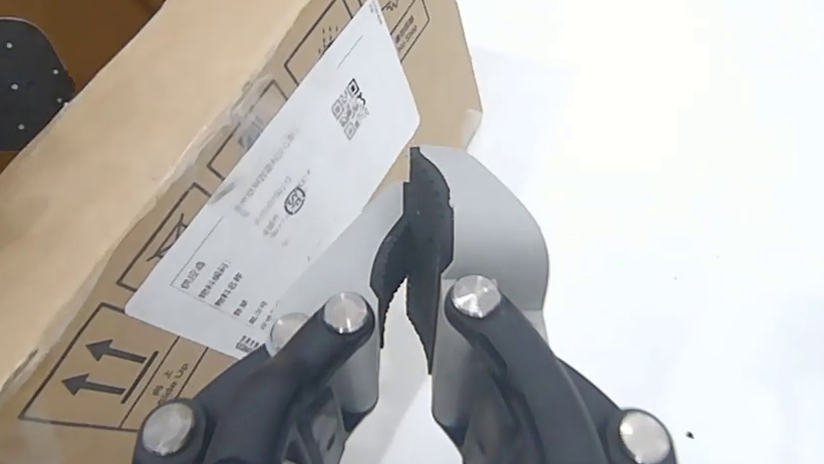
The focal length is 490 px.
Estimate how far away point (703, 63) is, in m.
0.28
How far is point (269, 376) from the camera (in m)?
0.07
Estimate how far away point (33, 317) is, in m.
0.12
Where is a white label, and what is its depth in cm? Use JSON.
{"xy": [327, 150], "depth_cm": 18.0}
